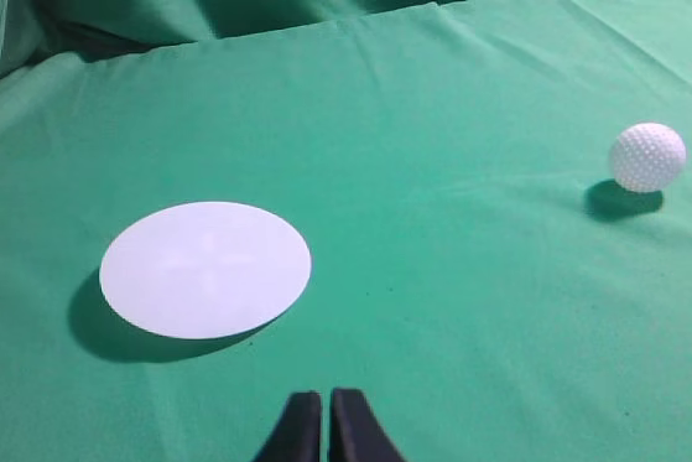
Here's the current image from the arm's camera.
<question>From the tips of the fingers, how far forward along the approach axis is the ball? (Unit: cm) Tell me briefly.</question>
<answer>Roughly 23.7 cm.</answer>
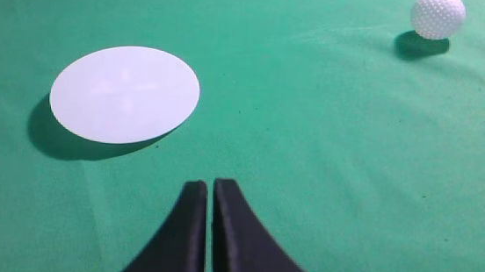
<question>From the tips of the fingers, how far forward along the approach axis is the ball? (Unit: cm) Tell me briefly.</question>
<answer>Roughly 23.7 cm.</answer>
